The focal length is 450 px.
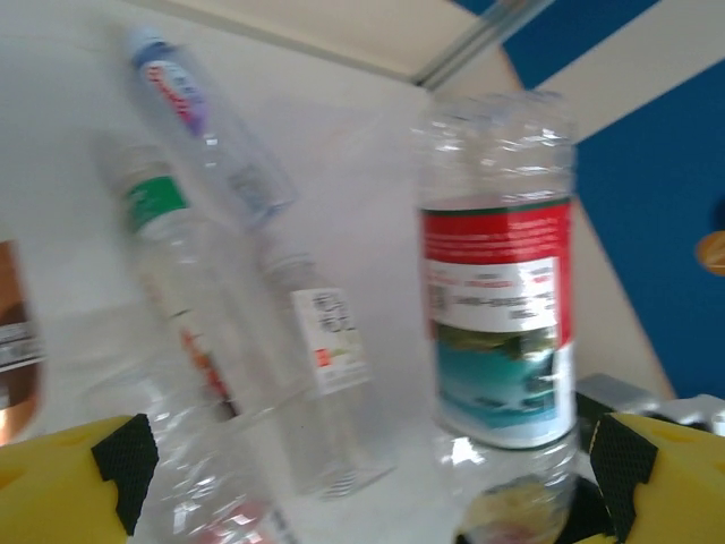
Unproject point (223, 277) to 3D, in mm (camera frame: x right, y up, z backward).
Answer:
(-110, -5, -351)

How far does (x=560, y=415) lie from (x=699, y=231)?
58.3 centimetres

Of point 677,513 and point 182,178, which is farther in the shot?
point 182,178

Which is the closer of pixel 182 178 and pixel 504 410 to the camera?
pixel 504 410

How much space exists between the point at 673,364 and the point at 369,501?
51.7 centimetres

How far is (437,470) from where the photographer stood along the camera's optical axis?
43.4 cm

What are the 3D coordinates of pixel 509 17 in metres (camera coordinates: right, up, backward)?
(0.230, 0.399, -0.694)

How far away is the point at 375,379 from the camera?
0.427 metres

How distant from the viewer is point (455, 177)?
0.158m

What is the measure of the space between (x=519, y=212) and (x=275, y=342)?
0.840 feet

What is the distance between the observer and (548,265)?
153 millimetres

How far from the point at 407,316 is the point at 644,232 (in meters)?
0.395

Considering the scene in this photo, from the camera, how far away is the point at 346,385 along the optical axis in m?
0.335

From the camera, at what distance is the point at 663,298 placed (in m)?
0.630

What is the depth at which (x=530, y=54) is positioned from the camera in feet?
2.287

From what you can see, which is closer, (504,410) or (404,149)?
(504,410)

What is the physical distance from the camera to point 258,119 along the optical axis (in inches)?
18.01
